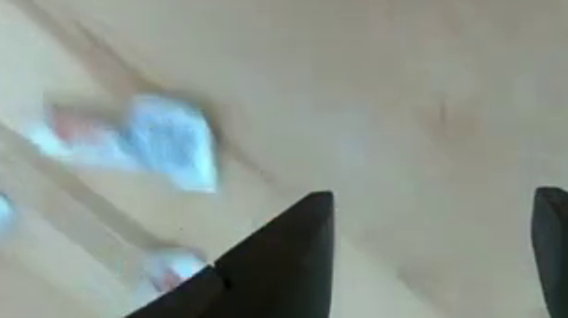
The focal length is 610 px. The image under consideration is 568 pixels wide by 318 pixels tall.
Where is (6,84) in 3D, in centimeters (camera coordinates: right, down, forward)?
(-8.9, -2.5, 21.0)

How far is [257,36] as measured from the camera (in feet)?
0.599

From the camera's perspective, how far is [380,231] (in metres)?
0.203

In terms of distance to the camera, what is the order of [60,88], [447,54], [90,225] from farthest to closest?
[90,225]
[60,88]
[447,54]

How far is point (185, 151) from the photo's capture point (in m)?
0.202

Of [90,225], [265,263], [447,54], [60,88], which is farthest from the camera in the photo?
[90,225]

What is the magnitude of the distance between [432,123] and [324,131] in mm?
34

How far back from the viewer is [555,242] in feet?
0.297

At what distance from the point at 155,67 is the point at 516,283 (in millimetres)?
138

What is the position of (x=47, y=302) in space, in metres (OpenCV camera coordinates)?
(-0.089, 0.054, 0.251)

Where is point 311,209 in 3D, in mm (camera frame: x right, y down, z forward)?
(5, 8, 97)

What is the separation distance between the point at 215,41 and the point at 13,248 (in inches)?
4.59

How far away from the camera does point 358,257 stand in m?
0.210

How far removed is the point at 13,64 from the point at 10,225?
0.063m

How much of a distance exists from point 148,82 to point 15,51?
0.044 metres

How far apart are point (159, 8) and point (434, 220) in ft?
0.358

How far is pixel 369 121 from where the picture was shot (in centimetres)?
18.7

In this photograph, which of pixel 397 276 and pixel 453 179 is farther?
pixel 397 276

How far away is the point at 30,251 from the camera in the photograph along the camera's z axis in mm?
241

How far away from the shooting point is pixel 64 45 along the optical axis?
199 millimetres

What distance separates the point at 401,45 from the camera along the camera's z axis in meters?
0.173

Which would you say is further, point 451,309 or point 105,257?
point 105,257

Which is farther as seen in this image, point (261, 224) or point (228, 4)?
point (261, 224)
